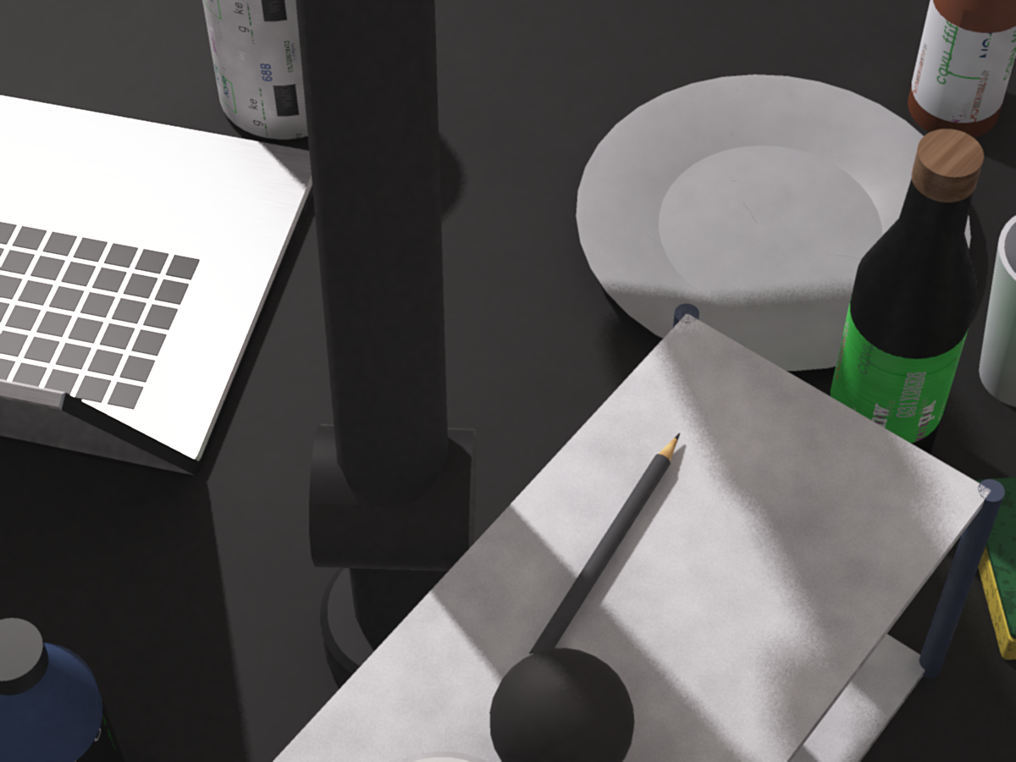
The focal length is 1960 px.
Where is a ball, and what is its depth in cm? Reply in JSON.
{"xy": [561, 710], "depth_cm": 73.8}
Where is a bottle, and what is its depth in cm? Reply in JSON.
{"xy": [914, 298], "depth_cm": 94.0}
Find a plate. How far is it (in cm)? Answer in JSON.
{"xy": [746, 209], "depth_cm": 117.4}
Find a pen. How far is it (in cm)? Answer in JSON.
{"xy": [604, 549], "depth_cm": 83.6}
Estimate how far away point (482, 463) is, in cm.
107.0
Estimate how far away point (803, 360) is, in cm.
109.3
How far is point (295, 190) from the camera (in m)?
1.174
